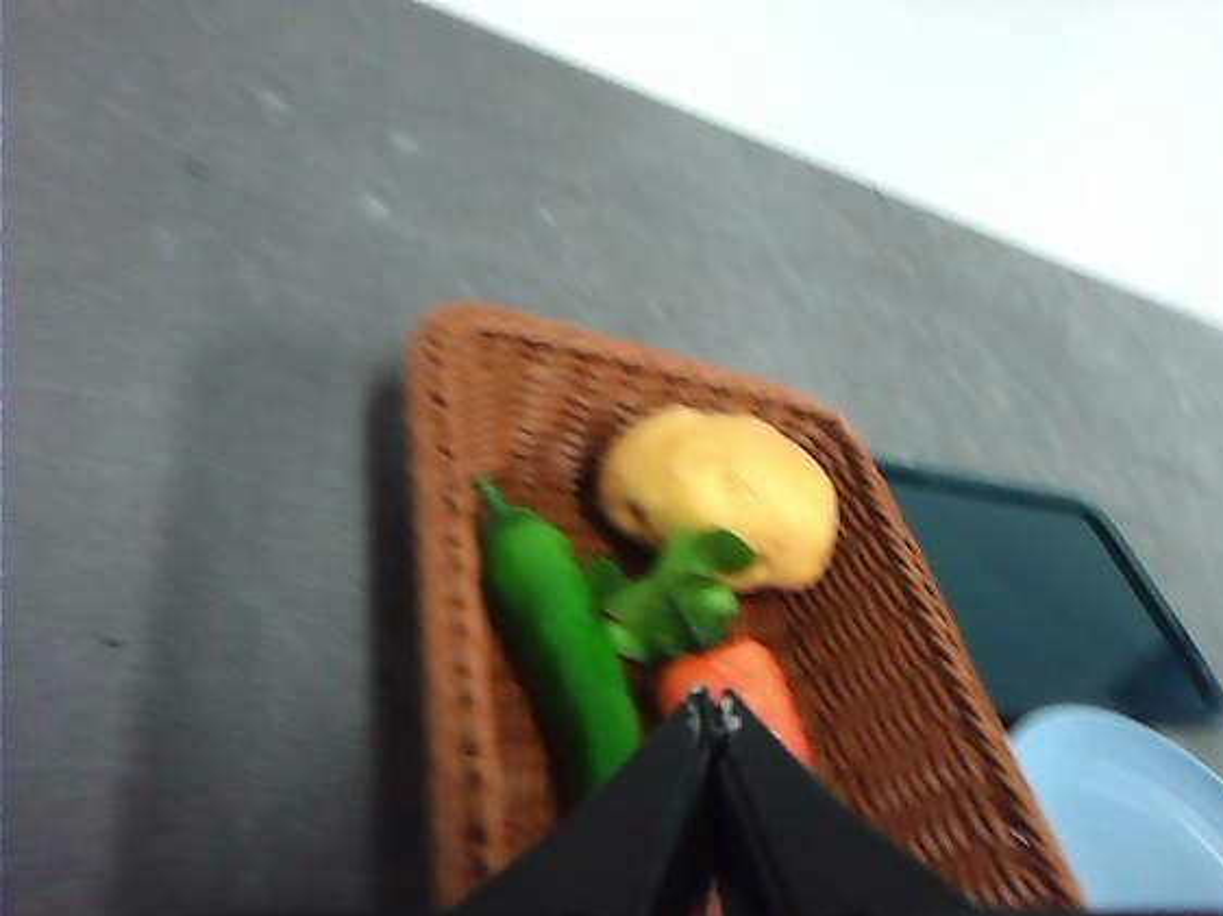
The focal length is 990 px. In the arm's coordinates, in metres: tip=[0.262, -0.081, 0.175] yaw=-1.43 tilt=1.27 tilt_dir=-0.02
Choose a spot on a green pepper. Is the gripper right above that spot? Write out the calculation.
Green pepper: pixel (560, 642)
Going straight down, the gripper lands: below the picture
Error right in the picture ≈ 0.012 m
Error up in the picture ≈ 0.120 m
Picture right, in the arm's axes = (cos(yaw), sin(yaw)) = (cos(-1.43), sin(-1.43)) = (0.140, -0.990)
Picture up, in the arm's axes = (-sin(yaw), cos(yaw)) = (0.990, 0.140)
Move = error right × picture right + error up × picture up = 0.012 × (0.140, -0.990) + 0.120 × (0.990, 0.140) = (0.120, 0.005) m
New position = tip + move = (0.262, -0.081) + (0.120, 0.005) = (0.382, -0.076) m
Length of the move = √(0.120² + 0.005²) = 0.120 m
Lined up (within 0.02 m)? 0.120 ≥ 0.02, so no
